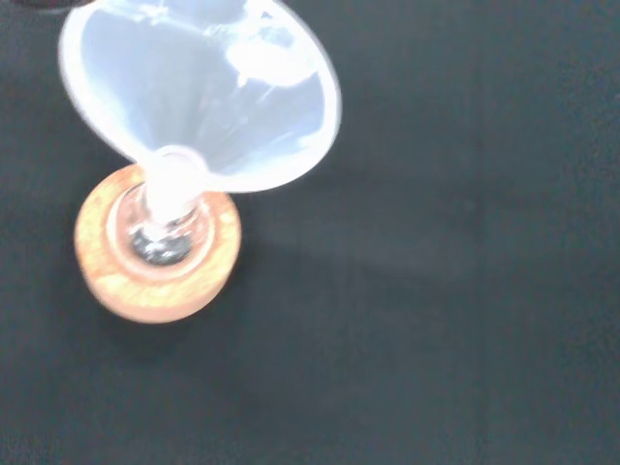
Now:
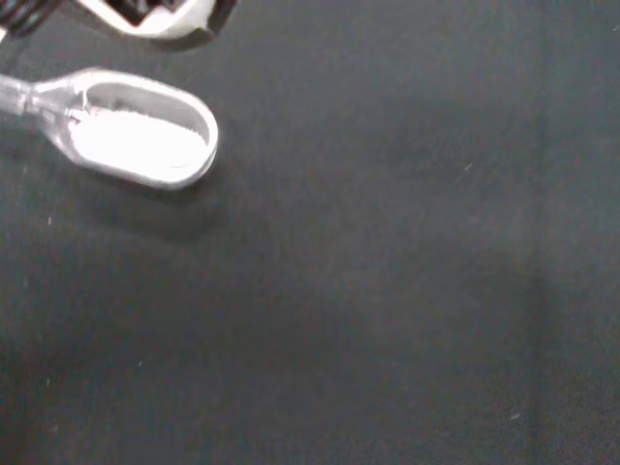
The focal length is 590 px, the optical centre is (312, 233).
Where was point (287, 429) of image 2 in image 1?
[373, 214]
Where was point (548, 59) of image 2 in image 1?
[479, 18]
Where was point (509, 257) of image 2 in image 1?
[466, 131]
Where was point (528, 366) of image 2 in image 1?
[477, 184]
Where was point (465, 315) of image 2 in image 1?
[448, 160]
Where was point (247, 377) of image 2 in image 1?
[350, 191]
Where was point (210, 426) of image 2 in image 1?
[338, 214]
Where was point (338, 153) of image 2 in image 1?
[375, 72]
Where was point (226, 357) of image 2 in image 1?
[338, 182]
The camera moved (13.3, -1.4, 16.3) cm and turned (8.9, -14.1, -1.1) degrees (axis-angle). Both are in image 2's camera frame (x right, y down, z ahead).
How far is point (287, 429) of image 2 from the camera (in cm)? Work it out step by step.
Same point in image 1: (373, 214)
Lens distortion: small
Corrected for the turn = (373, 214) rotated by (-8.9, 14.1, 1.1) degrees = (528, 311)
Shift in x = 528 - 287 = 241 px
Pixels from centre = 528 - 312 = 216 px
Depth = (focal length * move right - pixels from centre * move ahead) / shift = (590 * 13.3 - 216 * 16.3) / 241 = (7847 - 3520.8) / 241 = 4326.2 / 241 = 18.0 cm
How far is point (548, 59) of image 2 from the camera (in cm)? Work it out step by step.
Same point in image 1: (479, 18)
Lens distortion: small
Corrected for the turn = (479, 18) rotated by (-8.9, 14.1, 1.1) degrees = (643, 105)
Shift in x = 643 - 548 = 95 px
Pixels from centre = 643 - 312 = 331 px
Depth = (focal length * move right - pixels from centre * move ahead) / shift = (590 * 13.3 - 331 * 16.3) / 95 = (7847 - 5395.3) / 95 = 2451.7 / 95 = 25.8 cm
